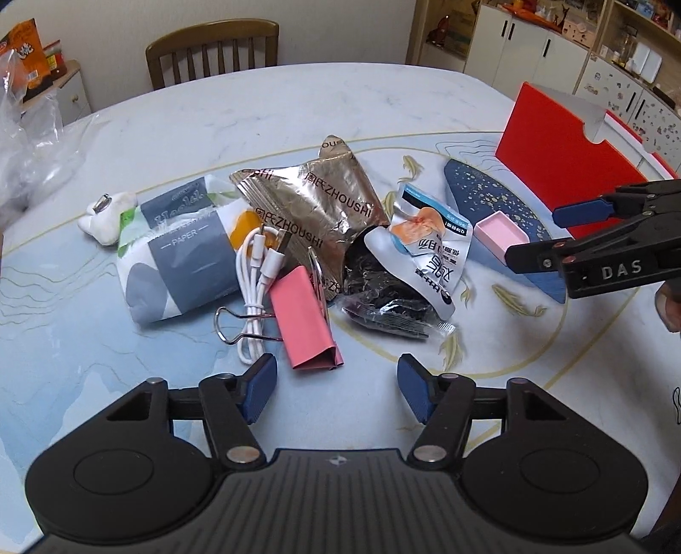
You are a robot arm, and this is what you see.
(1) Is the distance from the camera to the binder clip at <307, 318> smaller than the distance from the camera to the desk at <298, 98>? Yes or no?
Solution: yes
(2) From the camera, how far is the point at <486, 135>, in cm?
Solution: I'd say 37.4 cm.
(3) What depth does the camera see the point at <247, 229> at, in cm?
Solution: Maybe 17.2 cm.
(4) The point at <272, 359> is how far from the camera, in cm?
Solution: Around 13.6 cm.
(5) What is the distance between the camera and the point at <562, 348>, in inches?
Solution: It's about 7.5 in away.
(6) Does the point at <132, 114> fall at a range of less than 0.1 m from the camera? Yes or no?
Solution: no
